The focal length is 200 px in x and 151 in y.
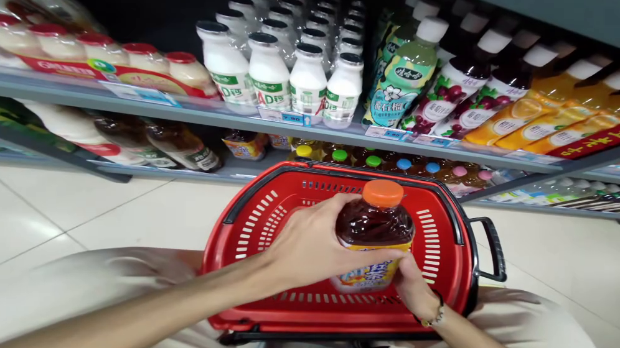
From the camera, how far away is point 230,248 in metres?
0.41

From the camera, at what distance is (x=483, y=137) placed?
0.982 ft

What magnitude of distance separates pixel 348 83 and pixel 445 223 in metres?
0.44

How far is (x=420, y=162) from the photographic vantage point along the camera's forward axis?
1.838 ft

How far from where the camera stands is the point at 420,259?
1.549 feet

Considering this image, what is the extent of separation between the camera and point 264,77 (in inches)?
10.82

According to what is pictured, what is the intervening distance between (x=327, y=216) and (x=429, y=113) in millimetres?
257

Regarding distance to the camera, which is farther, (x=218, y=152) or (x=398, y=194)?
(x=218, y=152)

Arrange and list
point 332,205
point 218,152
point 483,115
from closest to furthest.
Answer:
point 332,205
point 483,115
point 218,152

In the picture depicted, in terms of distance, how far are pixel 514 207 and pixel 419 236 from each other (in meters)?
0.58

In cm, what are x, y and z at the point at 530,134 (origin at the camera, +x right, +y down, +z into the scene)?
(39.3, -9.5, 26.6)

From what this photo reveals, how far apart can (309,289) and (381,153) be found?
483 mm

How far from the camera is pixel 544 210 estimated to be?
2.225 ft

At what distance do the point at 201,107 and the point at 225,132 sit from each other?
0.24 meters

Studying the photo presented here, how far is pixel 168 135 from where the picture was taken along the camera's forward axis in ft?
1.76

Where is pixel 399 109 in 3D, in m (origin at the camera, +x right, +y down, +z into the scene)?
(0.134, -0.131, 0.275)

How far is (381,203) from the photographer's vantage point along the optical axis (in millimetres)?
184

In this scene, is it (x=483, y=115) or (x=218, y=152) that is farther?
(x=218, y=152)

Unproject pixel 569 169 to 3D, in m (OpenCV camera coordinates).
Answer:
(0.583, -0.014, 0.315)

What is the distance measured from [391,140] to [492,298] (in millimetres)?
413

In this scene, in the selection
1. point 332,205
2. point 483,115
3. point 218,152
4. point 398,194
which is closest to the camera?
point 398,194

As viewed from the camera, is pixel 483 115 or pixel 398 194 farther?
pixel 483 115

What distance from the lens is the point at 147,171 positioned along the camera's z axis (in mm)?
720
